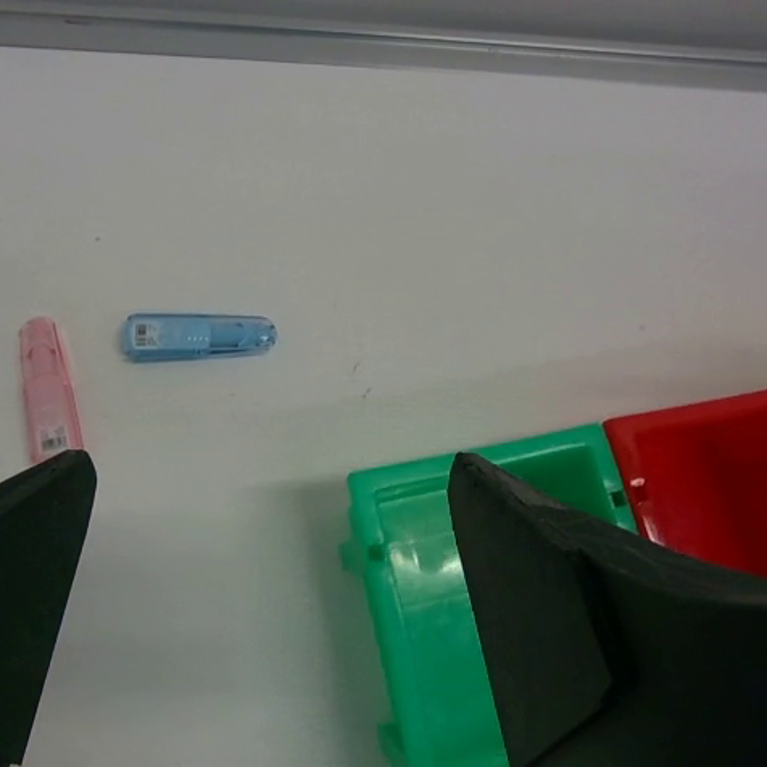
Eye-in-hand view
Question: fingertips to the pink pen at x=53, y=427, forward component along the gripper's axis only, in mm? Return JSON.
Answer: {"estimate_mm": 114}

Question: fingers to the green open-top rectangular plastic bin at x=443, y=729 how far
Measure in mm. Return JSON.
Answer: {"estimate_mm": 215}

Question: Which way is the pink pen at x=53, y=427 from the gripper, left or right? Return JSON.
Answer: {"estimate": "left"}

